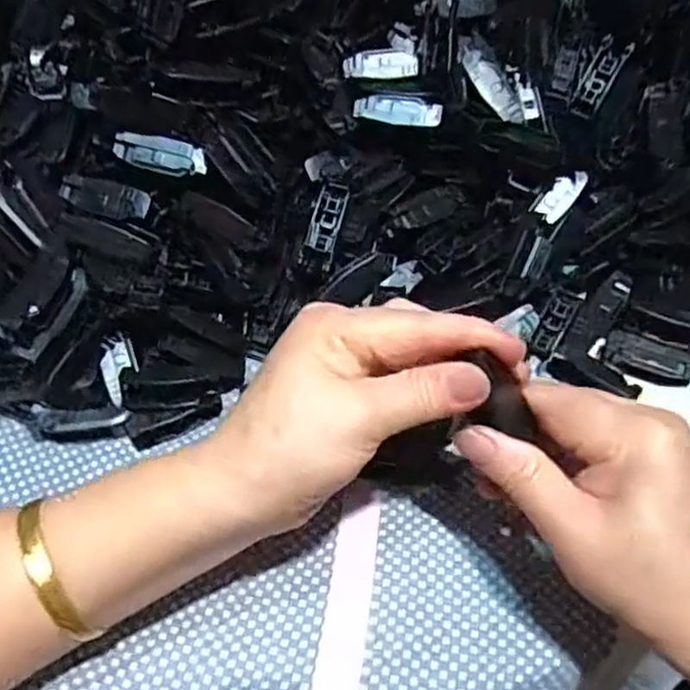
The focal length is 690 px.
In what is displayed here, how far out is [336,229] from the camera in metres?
0.376

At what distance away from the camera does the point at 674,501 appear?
0.746 ft

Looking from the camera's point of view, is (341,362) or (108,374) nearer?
(341,362)

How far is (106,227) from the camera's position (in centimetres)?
35.5

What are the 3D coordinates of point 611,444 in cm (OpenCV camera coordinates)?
(9.2, 3.5, 23.9)

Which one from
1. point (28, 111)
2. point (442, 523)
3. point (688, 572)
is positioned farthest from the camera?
point (28, 111)

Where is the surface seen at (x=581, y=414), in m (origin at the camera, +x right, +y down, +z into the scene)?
(0.085, 0.025, 0.247)

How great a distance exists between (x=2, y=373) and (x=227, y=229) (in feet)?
0.440

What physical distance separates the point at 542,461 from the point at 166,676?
175 millimetres

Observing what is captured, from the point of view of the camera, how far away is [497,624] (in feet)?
0.975

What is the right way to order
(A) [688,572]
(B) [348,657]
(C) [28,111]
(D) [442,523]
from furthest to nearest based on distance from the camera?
(C) [28,111]
(D) [442,523]
(B) [348,657]
(A) [688,572]

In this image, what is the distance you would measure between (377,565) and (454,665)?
0.052m

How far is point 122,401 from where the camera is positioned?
1.143 ft

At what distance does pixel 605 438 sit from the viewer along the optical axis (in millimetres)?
240

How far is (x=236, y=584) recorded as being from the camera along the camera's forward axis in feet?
1.006

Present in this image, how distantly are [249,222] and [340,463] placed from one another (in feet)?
0.548

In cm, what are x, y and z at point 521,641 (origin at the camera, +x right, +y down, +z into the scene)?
(7.5, 12.6, 29.3)

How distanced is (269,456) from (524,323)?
19.3 cm

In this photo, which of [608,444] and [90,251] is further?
[90,251]

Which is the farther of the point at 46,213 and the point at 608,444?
the point at 46,213

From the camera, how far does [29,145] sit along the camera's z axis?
35.5 centimetres

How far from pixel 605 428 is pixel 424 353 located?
6.8 centimetres

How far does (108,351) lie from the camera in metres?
0.352
